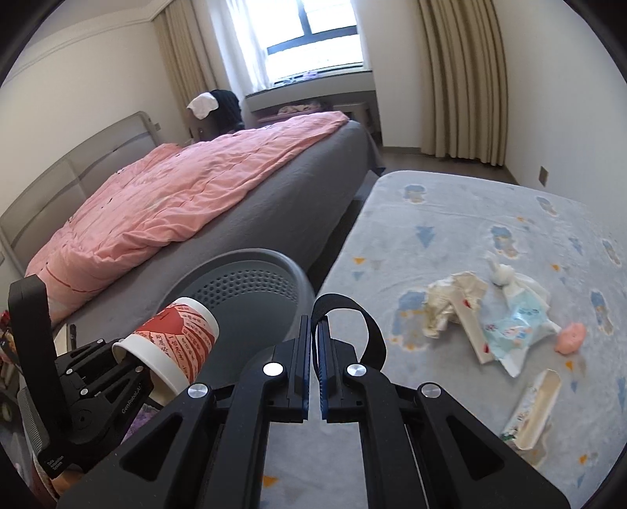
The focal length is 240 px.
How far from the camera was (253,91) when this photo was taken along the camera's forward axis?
2.126m

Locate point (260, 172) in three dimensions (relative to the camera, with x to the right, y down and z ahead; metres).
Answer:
(-0.151, -0.249, 0.625)

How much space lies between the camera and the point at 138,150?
1.644m

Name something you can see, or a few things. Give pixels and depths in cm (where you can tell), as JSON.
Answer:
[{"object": "blanket", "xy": [451, 219], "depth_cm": 37.5}, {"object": "crumpled tissue", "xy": [443, 309], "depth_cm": 22.3}, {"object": "milk carton", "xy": [533, 411]}]

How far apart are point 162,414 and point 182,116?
10.440 ft

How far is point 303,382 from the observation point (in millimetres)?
75

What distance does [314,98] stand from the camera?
6.370 ft

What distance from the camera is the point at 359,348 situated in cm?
24.8

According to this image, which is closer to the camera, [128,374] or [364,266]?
[128,374]

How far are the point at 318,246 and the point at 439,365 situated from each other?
0.580 m

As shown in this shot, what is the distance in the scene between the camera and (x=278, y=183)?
0.604 metres

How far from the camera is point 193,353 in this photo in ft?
0.501

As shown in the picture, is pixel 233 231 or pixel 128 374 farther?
pixel 233 231

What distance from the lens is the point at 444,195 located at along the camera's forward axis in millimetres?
436

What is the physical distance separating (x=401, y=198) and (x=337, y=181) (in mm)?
418

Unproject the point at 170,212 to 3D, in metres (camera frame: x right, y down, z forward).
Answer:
(-0.329, -0.114, 0.471)

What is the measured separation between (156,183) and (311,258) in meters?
0.682

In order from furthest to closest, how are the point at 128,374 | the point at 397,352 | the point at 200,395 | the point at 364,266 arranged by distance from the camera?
the point at 364,266
the point at 397,352
the point at 128,374
the point at 200,395
